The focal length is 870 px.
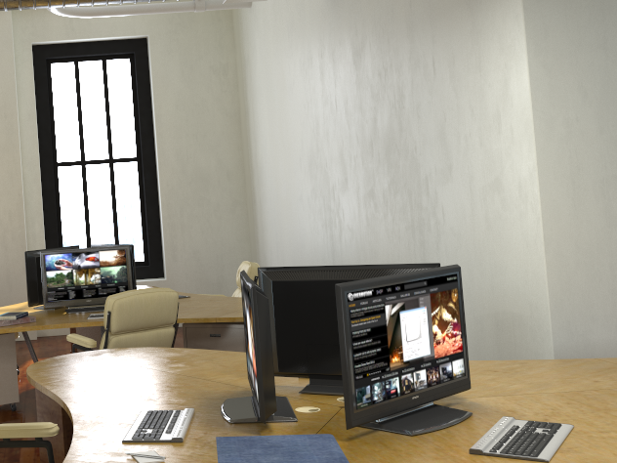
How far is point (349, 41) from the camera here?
780cm

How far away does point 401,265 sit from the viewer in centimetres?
400

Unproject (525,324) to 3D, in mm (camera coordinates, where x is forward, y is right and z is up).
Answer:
(5587, 1195, -527)

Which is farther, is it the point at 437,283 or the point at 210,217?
the point at 210,217

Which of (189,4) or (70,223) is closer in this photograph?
(189,4)

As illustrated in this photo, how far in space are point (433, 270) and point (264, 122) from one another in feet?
23.8

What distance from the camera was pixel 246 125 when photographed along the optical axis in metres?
11.6

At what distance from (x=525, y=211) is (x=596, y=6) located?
1.20 meters

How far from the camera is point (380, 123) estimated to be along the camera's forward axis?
7338 mm

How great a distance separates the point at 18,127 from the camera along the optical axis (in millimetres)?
10790

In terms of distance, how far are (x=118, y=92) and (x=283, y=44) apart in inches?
410

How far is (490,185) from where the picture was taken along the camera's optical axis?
19.0 feet

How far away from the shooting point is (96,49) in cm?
1148

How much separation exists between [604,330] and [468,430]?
2.28 metres

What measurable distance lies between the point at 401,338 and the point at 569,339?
217cm

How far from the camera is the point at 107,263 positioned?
754 centimetres

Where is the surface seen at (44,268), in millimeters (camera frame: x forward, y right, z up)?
(7331, -2251, -339)

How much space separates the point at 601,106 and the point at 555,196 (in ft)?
1.87

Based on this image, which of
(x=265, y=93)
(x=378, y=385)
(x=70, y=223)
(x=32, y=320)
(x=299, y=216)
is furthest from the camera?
(x=70, y=223)

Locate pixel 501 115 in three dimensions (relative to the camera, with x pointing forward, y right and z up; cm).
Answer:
(561, 109, 69)

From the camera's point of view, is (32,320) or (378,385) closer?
(378,385)

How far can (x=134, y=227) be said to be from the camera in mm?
19468

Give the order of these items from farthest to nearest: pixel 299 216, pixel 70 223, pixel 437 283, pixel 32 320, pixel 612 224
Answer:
pixel 70 223 > pixel 299 216 > pixel 32 320 > pixel 612 224 > pixel 437 283
